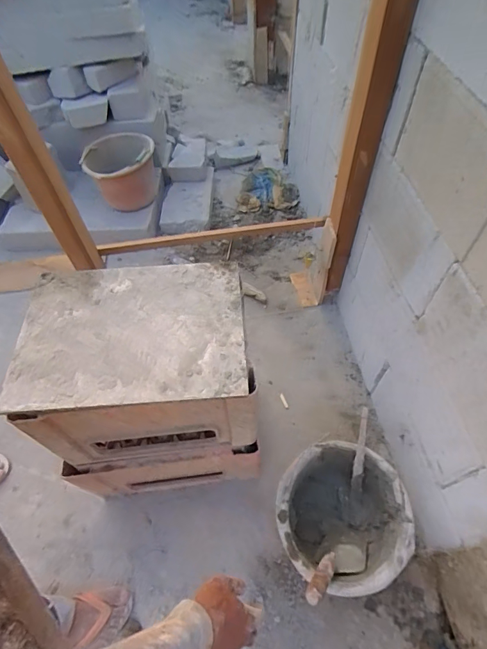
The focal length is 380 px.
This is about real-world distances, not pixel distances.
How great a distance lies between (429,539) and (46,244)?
1669 mm

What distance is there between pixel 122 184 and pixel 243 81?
1310 millimetres

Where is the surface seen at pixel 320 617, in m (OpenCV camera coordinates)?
(0.180, 0.686, 0.888)

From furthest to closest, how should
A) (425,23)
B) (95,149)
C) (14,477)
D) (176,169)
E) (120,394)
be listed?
1. (176,169)
2. (95,149)
3. (14,477)
4. (425,23)
5. (120,394)

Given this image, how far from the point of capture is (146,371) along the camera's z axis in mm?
630

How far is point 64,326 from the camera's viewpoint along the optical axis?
686 mm

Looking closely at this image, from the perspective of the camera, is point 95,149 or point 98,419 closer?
point 98,419

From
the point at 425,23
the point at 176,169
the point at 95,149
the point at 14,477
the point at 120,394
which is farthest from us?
the point at 176,169

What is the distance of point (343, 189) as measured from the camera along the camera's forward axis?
39.75 inches

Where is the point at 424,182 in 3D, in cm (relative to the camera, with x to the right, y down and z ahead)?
(34.3, -27.0, 72.1)

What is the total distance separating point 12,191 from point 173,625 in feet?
5.746

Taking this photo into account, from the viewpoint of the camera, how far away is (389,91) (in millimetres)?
779

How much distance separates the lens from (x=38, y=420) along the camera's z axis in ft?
2.017

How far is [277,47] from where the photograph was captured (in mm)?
2078

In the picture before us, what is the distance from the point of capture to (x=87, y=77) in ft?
4.846

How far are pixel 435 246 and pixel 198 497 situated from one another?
846 millimetres

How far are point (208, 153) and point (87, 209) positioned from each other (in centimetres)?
66.4

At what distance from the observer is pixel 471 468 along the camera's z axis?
0.701m

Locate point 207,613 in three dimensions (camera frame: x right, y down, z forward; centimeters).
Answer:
(-4.2, 34.5, 45.3)

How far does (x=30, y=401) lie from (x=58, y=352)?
9.2cm

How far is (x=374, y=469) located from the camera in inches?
35.07

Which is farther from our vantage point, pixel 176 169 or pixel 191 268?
pixel 176 169
